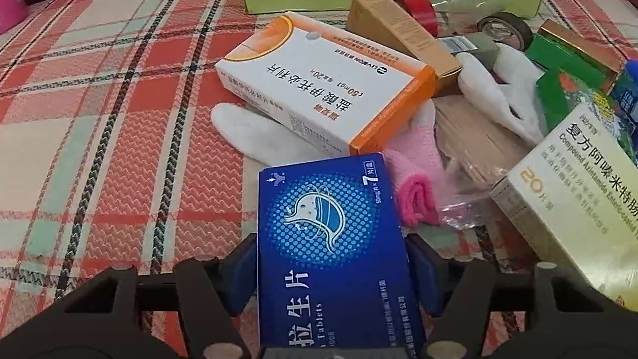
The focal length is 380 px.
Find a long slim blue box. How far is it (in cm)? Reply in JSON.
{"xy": [334, 284], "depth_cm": 12.2}
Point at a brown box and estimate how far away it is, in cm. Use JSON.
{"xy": [377, 18], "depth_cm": 21.9}
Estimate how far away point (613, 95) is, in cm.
20.8
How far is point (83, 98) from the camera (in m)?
0.228
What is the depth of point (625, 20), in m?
0.357
